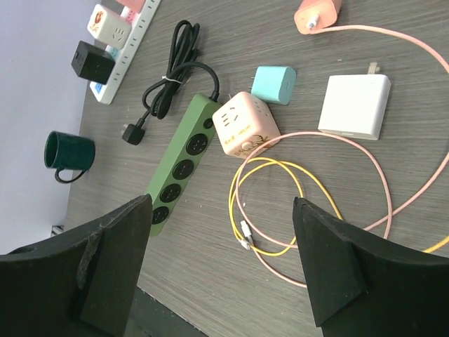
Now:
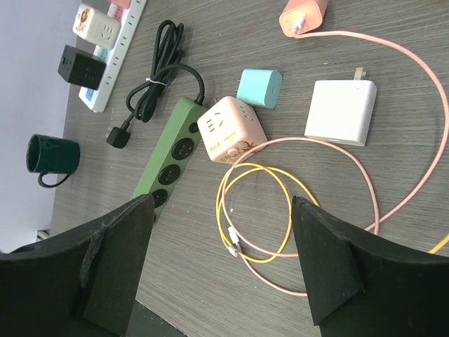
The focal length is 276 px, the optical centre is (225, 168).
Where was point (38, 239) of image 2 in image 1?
[51, 234]
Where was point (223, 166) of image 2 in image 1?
[236, 160]
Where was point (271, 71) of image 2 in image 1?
[285, 68]
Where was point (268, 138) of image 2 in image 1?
[281, 133]
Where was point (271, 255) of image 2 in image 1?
[284, 248]
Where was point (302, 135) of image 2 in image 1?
[316, 129]
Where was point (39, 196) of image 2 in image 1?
[55, 191]
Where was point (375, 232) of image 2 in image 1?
[387, 226]
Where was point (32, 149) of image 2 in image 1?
[50, 145]
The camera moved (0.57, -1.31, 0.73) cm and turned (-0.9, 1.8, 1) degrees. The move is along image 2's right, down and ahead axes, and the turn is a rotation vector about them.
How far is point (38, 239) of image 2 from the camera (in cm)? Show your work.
In image 1: (51, 234)
Lens distortion: small
With the camera's turn undone = (51, 234) rotated by (0.9, -1.8, -1) degrees = (40, 234)
Parallax in y = 234 - 239 = -5 px, too small to triangulate
Depth by eye: about 76.1 cm
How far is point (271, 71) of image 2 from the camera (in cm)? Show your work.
In image 1: (285, 68)
Lens distortion: small
With the camera's turn undone = (285, 68) rotated by (0.9, -1.8, -1) degrees = (275, 63)
Parallax in y = 63 - 71 = -8 px, too small to triangulate
Depth by eye: about 30.9 cm
